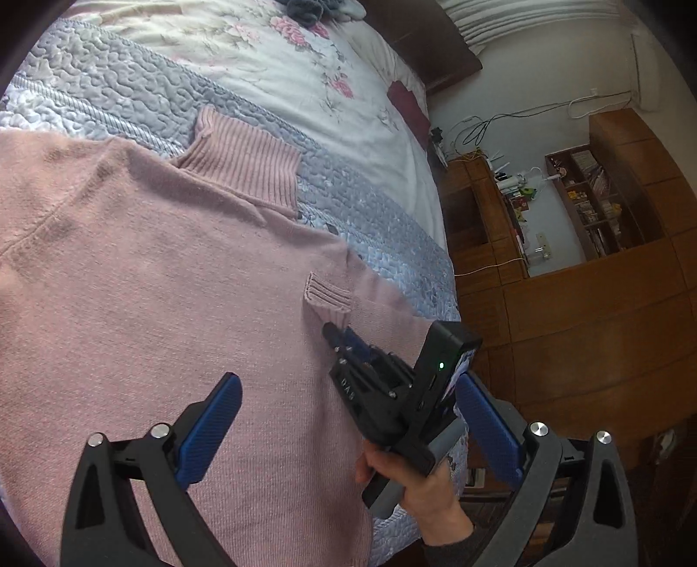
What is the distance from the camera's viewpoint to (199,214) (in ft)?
0.785

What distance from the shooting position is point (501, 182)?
169.3cm

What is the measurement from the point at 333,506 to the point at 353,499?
0.035 m

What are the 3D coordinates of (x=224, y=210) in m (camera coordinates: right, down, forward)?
(-0.138, -0.096, 0.264)

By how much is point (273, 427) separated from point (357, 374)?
10.0cm

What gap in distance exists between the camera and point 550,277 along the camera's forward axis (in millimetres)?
1292

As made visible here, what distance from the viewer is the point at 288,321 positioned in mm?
286

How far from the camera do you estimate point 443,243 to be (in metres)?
0.831

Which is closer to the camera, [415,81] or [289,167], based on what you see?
[289,167]

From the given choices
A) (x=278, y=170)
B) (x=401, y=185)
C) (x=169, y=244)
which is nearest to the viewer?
(x=169, y=244)

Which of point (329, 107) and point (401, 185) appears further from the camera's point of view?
point (401, 185)

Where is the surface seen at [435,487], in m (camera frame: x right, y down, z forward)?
(0.081, 0.176, 0.190)

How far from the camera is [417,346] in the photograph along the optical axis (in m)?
0.477

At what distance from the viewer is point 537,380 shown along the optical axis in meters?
1.193

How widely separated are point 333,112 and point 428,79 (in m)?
1.257

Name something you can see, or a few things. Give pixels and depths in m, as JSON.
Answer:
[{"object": "pink turtleneck sweater", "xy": [152, 279], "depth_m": 0.188}]

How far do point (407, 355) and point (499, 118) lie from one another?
6.971 feet

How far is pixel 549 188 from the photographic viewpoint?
1863 mm
